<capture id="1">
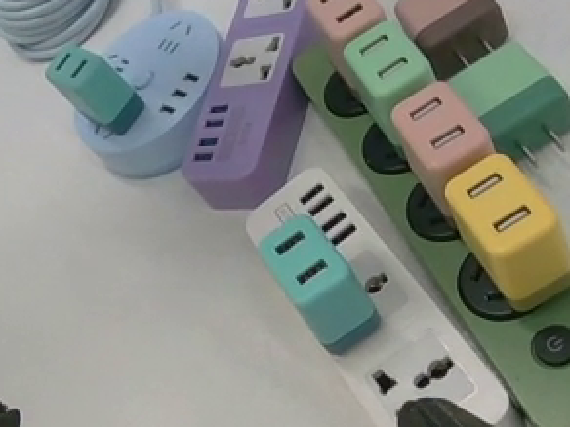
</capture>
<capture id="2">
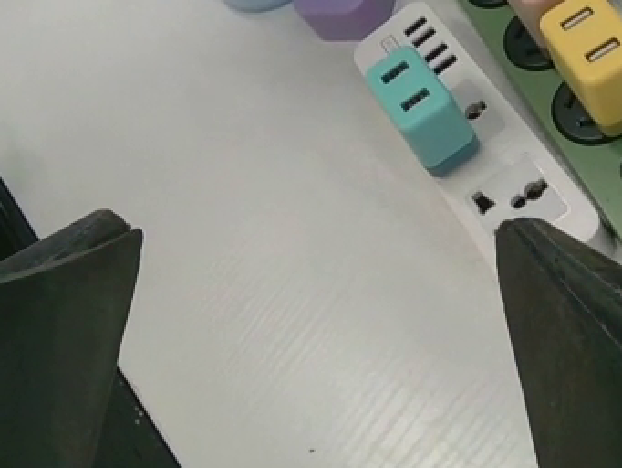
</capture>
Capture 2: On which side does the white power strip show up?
right
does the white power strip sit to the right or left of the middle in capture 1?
right
